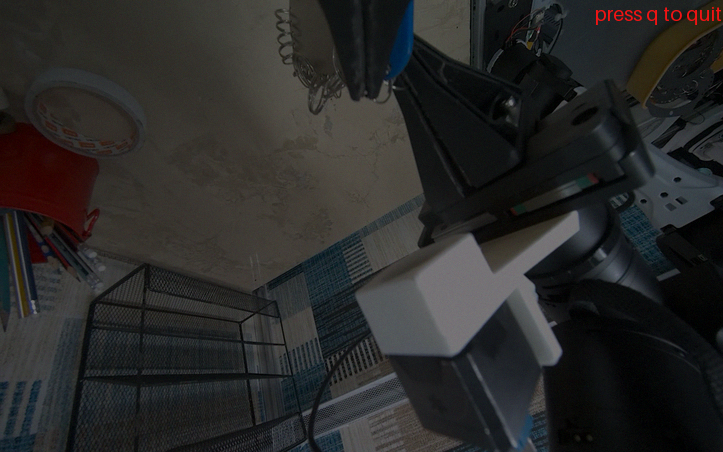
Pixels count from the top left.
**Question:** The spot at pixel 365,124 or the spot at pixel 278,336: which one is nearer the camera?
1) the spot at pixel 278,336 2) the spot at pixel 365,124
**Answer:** 2

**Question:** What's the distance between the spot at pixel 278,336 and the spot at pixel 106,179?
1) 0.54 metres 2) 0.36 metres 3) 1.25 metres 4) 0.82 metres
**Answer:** 1

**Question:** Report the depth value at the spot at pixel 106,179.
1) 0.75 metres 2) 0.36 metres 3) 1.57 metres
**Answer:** 2

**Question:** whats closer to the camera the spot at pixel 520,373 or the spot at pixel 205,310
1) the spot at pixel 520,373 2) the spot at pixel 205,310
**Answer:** 1

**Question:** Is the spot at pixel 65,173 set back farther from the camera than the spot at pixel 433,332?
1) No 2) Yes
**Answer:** 2

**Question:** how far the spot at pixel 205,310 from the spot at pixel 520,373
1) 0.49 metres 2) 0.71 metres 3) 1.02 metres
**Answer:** 2

